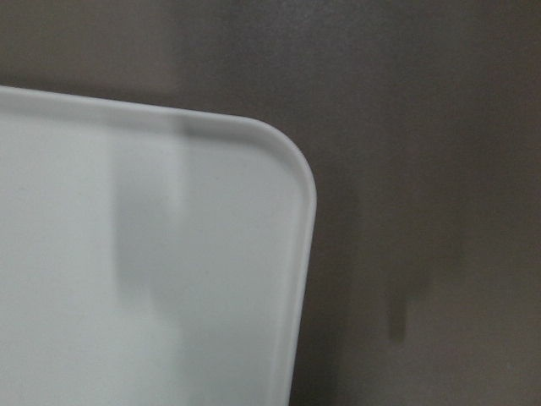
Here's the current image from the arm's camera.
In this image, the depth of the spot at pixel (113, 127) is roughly 7in.
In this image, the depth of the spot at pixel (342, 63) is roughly 7in.
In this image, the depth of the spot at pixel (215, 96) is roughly 7in.
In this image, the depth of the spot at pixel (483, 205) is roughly 7in.
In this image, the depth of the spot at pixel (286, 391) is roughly 7in.
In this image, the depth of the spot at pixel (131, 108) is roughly 7in.
